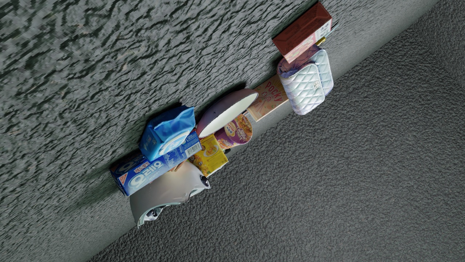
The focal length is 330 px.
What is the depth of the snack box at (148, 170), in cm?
76.1
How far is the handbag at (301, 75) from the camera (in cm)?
89.5
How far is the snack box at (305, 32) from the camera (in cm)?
69.4
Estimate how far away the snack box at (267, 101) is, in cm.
97.8
